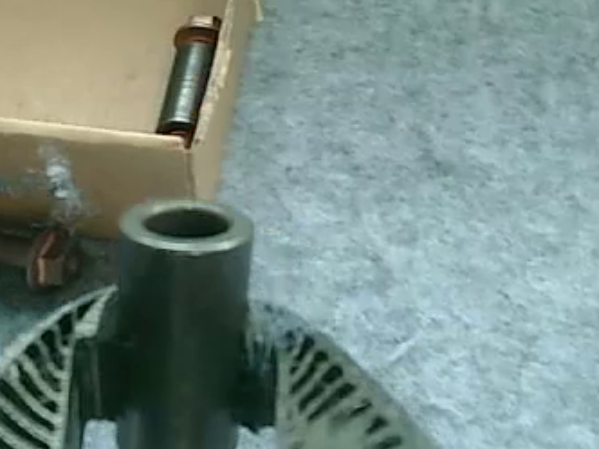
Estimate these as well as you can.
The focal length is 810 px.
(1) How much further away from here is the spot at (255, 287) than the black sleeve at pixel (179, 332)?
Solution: 137 mm
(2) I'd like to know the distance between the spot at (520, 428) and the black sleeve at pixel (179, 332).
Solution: 143 mm
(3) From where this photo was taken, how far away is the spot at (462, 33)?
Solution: 300 mm
